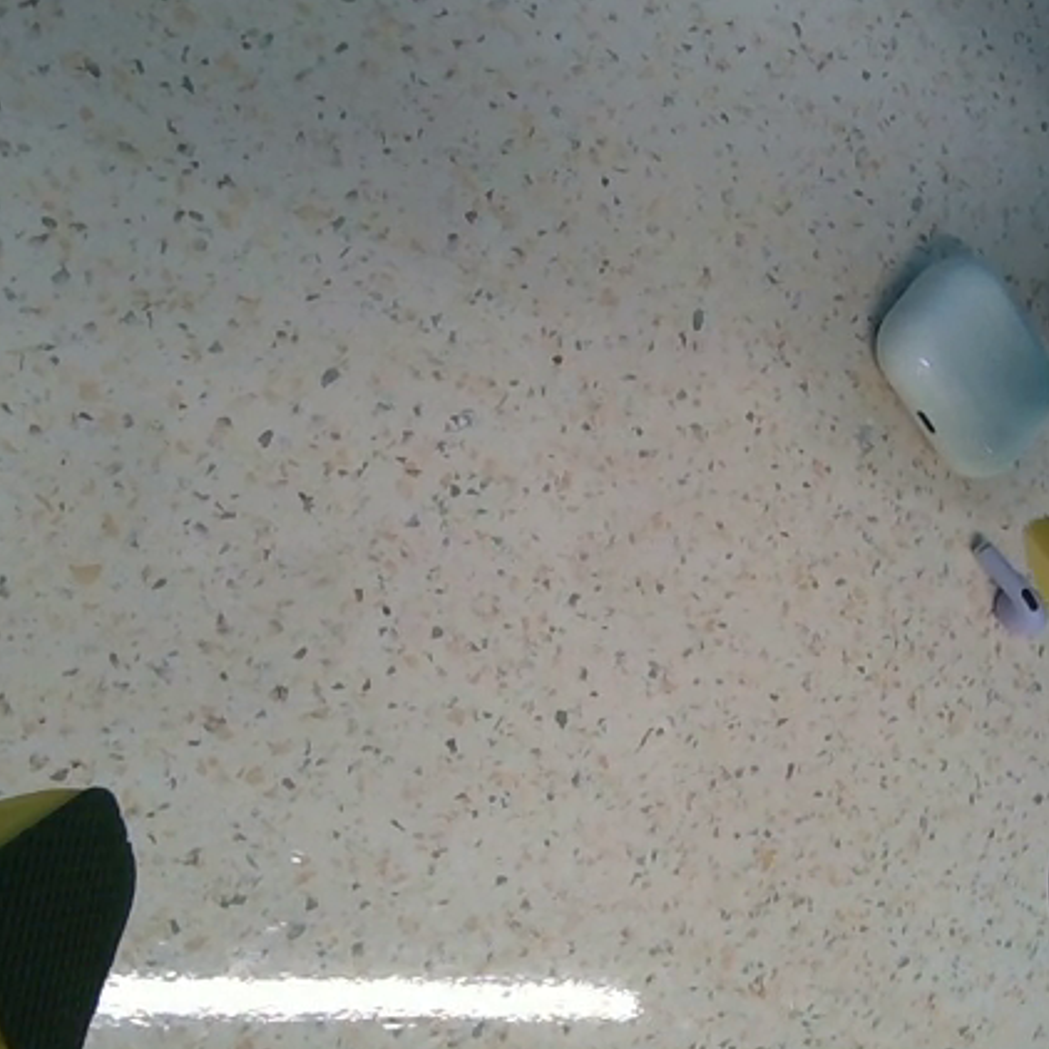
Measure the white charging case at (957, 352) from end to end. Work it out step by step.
Physical span ≈ 5.6 cm
Edge pixels: (910, 287), (1026, 446)
Apparent span = sqrt((1026 - 910)^2 + (446 - 287)^2) = 197 px
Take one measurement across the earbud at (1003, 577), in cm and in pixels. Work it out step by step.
Physical span ≈ 3.2 cm
Edge pixels: (985, 541), (1032, 634)
Apparent span = sqrt((1032 - 985)^2 + (634 - 541)^2) = 104 px
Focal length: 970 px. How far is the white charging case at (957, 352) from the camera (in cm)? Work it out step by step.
Distance = focal length * physical span / apparent span = 970 * 5.6 / 197 = 27.6 cm
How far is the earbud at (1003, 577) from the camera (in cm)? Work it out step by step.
Distance = focal length * physical span / apparent span = 970 * 3.2 / 104 = 29.8 cm
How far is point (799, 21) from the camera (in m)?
0.261
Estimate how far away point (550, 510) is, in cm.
23.1
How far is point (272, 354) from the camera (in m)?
0.202
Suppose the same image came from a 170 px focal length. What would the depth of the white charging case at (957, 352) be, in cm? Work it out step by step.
Distance = focal length * physical span / apparent span = 170 * 5.6 / 197 = 4.8 cm
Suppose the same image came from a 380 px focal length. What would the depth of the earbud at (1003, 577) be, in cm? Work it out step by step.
Distance = focal length * physical span / apparent span = 380 * 3.2 / 104 = 11.7 cm
